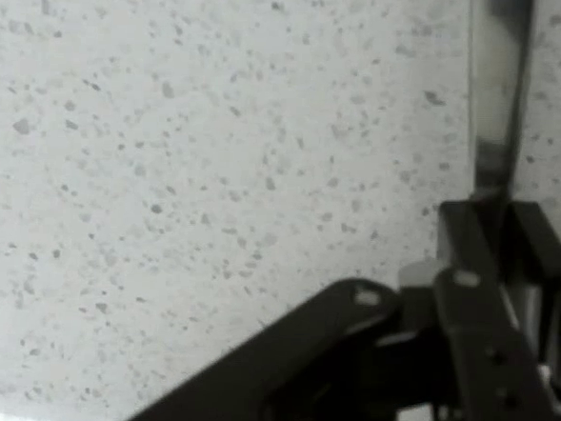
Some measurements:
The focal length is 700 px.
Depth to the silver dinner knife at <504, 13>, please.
5.7 inches
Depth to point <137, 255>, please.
8.2 inches
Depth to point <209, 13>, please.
7.0 inches
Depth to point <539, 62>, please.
6.0 inches
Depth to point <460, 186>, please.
6.7 inches
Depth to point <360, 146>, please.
6.9 inches
